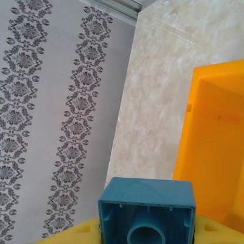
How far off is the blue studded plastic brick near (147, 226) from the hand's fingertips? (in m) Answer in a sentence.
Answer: Distance from the claw tips to the blue studded plastic brick near (147, 226) is estimated at 0.019 m.
